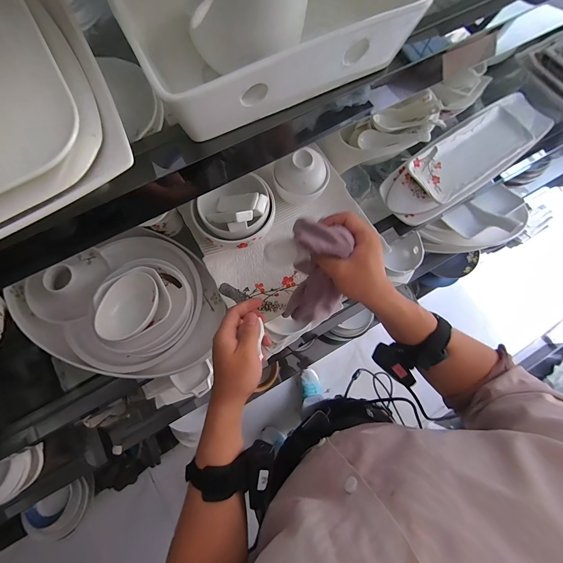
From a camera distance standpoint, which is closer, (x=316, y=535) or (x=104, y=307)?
(x=316, y=535)

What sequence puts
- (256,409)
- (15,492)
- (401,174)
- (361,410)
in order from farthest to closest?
(256,409) → (15,492) → (401,174) → (361,410)

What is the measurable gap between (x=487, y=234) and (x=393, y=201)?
46.6cm

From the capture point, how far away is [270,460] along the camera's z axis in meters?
0.35

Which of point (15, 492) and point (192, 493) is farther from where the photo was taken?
point (15, 492)

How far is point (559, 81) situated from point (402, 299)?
31.61 inches

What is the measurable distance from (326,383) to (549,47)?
1428 mm

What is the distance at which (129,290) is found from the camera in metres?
0.48

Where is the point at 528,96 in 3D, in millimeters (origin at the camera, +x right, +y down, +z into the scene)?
(658, -492, 744)

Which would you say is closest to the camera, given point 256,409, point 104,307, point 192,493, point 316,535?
point 316,535

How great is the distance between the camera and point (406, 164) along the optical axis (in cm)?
62.0

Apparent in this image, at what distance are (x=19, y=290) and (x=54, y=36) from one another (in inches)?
19.52

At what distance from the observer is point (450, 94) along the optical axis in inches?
26.21

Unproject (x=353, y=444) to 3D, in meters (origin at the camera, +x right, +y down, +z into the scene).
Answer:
(0.086, 0.194, 0.332)

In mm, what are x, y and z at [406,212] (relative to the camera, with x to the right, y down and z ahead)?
(272, -149, 606)

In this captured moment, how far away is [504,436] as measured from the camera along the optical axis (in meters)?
0.27

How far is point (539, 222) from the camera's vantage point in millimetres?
1541

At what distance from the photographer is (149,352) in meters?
0.51

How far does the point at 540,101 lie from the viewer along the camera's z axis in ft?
2.38

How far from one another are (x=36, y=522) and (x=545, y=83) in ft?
7.13

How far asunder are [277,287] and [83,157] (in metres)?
0.37

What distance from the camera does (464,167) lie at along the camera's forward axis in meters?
0.62

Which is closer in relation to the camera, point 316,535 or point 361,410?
point 316,535
